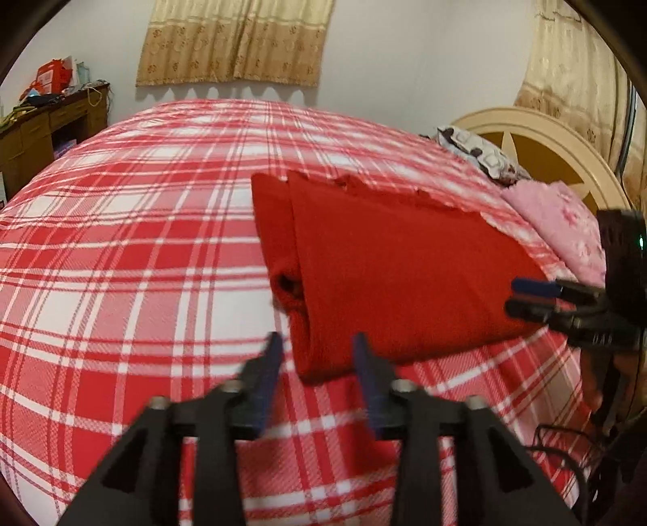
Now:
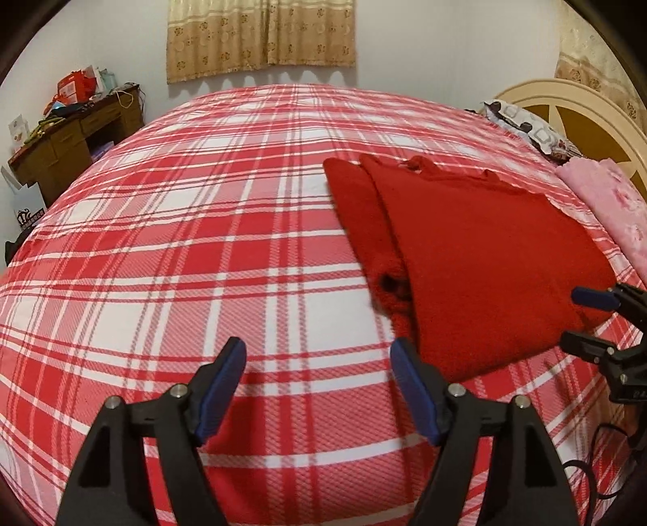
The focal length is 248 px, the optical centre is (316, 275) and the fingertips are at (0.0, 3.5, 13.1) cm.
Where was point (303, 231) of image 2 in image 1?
[223, 237]
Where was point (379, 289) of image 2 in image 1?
[277, 289]
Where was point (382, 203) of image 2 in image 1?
[293, 214]
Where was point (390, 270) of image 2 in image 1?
[286, 272]
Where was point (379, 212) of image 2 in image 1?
[291, 222]
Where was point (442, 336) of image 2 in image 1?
[335, 333]
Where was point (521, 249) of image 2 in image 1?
[438, 259]
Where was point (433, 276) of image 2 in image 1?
[330, 279]
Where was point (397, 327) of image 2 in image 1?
[293, 323]
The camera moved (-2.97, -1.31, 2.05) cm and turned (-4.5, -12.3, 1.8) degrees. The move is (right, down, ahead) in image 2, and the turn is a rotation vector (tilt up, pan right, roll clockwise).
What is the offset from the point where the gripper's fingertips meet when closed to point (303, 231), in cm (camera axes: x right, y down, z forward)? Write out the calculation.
In image 1: (223, 237)
Lens distortion: too large to triangulate
Estimated depth ≈ 21.0 cm
Right of the camera = (x − centre x) × depth / focal length = (303 − 316) × 21.0 / 248 = -1.1 cm
Down from the camera = (y − centre y) × depth / focal length = (231 − 275) × 21.0 / 248 = -3.7 cm
From the fingertips = (right, down, depth) − fingertips = (-1.1, -3.7, 21.0) − (0.0, 3.5, 13.1) = (-1.1, -7.2, 7.9) cm
Between the fingers? no
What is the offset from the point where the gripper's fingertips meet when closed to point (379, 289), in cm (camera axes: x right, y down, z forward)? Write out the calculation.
In image 1: (277, 289)
Lens distortion: small
Without the rotation = (277, 289) rotated by (4.5, 12.3, -1.8) degrees = (331, 270)
Disparity in x = 331 − 379 = -48 px
Pixels from centre = 331 − 316 = 15 px
Depth = (focal length × move right − pixels from centre × move ahead) / disparity = (248 × (-2.97) − 15 × 2.05) / (-48) = (-736.56 − 30.75) / (-48) = -767.31 / (-48) = 16.0 cm
Right of the camera = (x − centre x) × depth / focal length = (379 − 316) × 16.0 / 248 = 4.1 cm
Down from the camera = (y − centre y) × depth / focal length = (289 − 275) × 16.0 / 248 = 0.9 cm
From the fingertips = (right, down, depth) − fingertips = (4.1, 0.9, 16.0) − (0.0, 3.5, 13.1) = (4.1, -2.6, 2.9) cm
Between the fingers? no
